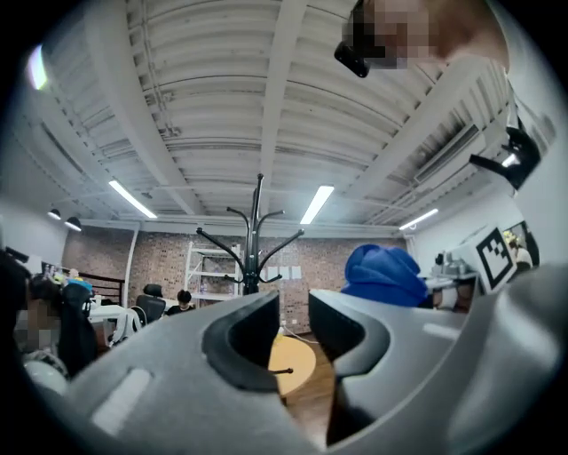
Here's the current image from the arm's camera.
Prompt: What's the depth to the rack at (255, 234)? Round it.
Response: 0.5 meters

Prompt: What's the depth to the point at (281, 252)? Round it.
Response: 3.0 meters

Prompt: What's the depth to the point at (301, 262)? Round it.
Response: 3.0 meters

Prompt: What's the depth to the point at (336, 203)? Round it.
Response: 2.6 meters

